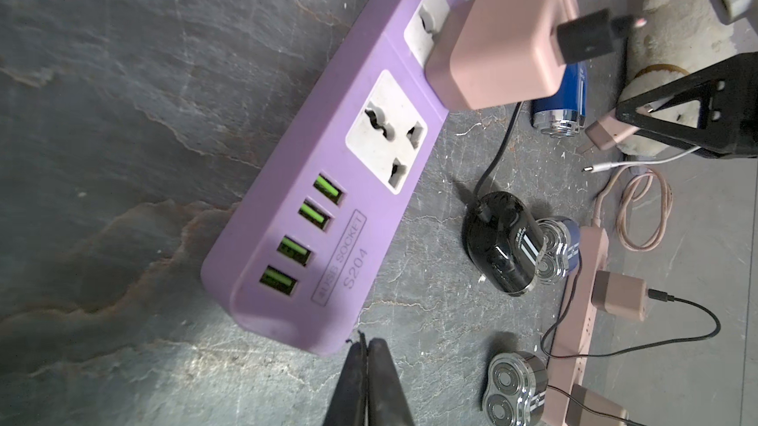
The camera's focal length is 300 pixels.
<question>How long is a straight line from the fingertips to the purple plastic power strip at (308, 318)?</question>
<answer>about 2.3 cm</answer>
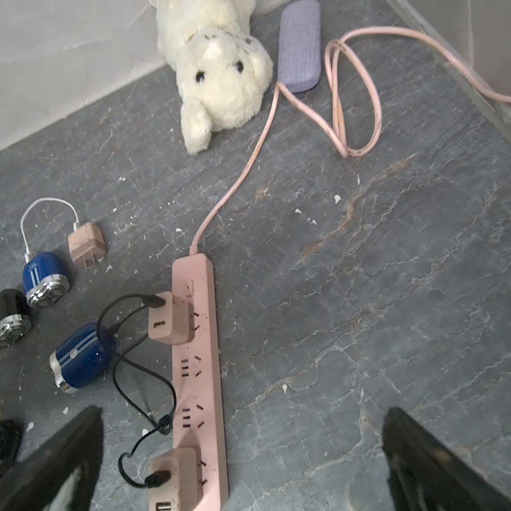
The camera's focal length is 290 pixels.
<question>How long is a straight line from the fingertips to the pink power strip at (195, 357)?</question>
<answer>about 21.0 cm</answer>
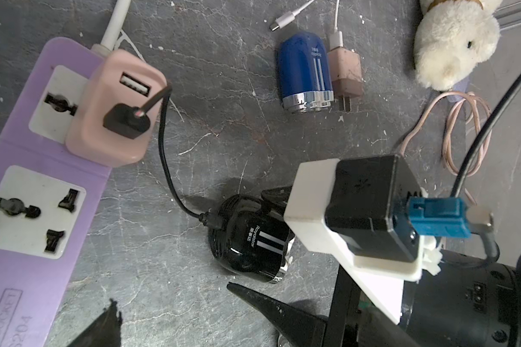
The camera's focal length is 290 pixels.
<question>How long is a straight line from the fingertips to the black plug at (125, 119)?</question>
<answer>about 8.2 cm</answer>
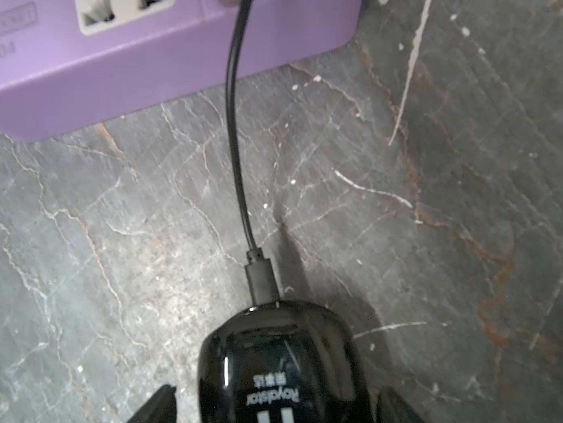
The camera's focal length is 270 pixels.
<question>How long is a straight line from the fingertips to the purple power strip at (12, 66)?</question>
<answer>about 14.0 cm</answer>
